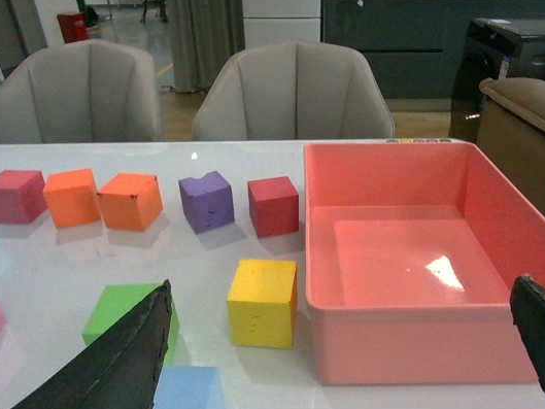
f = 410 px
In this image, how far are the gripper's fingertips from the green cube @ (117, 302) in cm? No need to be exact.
33 centimetres
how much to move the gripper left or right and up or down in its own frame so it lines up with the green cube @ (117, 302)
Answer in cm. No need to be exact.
17 centimetres left / 20 centimetres down
